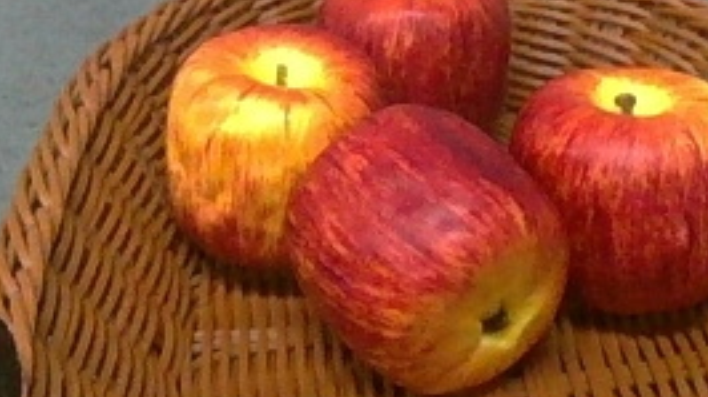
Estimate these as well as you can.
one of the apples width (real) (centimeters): 7.3
